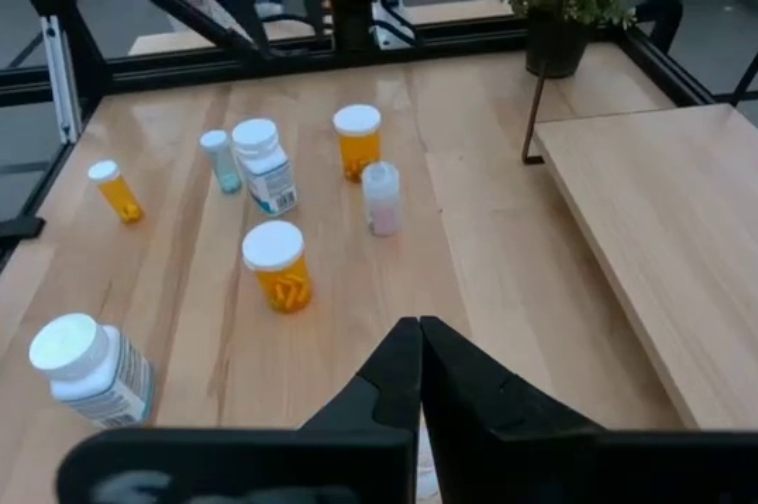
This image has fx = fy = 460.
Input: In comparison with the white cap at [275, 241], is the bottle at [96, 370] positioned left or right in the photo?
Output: left
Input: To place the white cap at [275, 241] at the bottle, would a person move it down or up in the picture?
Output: down
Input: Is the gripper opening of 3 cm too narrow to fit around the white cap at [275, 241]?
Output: yes
